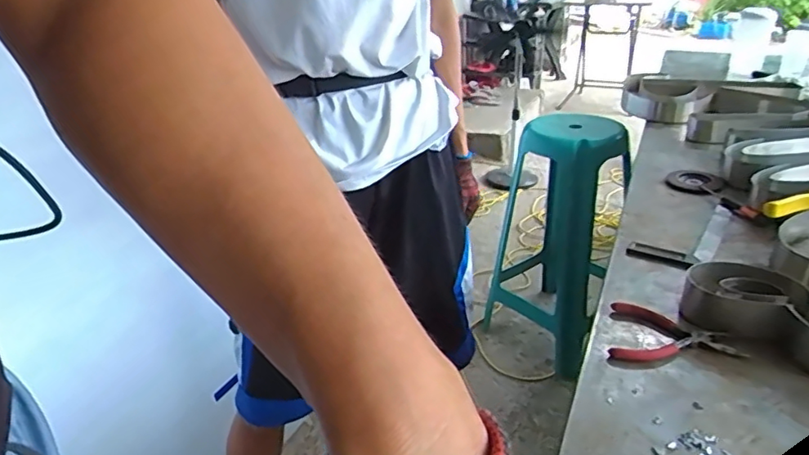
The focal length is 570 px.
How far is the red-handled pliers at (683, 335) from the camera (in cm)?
67.7
